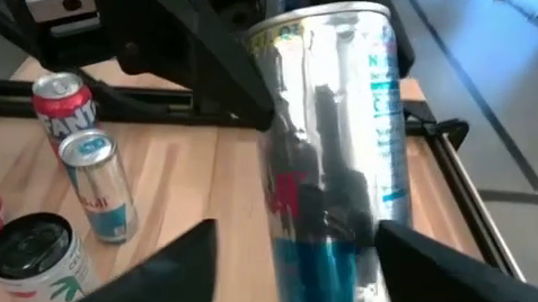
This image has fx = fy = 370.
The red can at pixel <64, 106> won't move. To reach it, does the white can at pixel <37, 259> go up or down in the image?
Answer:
up
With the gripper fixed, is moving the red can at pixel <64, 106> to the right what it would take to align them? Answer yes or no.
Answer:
yes
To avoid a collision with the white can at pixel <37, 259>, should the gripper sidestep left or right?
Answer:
right
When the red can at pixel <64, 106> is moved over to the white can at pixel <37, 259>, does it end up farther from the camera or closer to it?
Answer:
closer
